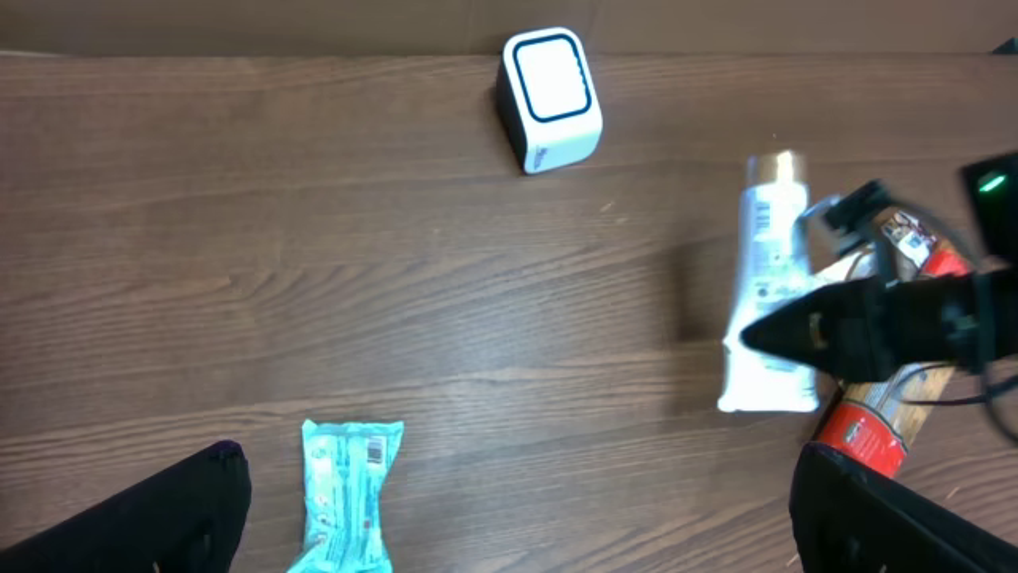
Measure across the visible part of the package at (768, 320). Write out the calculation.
True span ≈ 21.6 cm
Opposite edges: (768, 156), (768, 409)
Apparent span = 409 − 156 = 253 px
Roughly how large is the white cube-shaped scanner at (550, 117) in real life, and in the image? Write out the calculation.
True span ≈ 13.8 cm
Opposite edges: (527, 32), (564, 164)
Apparent span = √((564 − 527)² + (164 − 32)²) = 137 px
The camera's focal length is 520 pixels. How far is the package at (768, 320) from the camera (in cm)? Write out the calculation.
Depth = focal length × true span / apparent span = 520 × 21.6 / 253 = 44.4 cm
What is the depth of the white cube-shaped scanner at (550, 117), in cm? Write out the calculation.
Depth = focal length × true span / apparent span = 520 × 13.8 / 137 = 52.4 cm
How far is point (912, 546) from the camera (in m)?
0.06
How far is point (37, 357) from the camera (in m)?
0.44
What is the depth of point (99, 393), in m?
0.44
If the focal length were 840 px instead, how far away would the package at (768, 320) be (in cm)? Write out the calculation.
Depth = focal length × true span / apparent span = 840 × 21.6 / 253 = 71.7 cm
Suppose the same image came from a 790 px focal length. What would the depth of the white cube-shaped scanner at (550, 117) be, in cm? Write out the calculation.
Depth = focal length × true span / apparent span = 790 × 13.8 / 137 = 79.6 cm
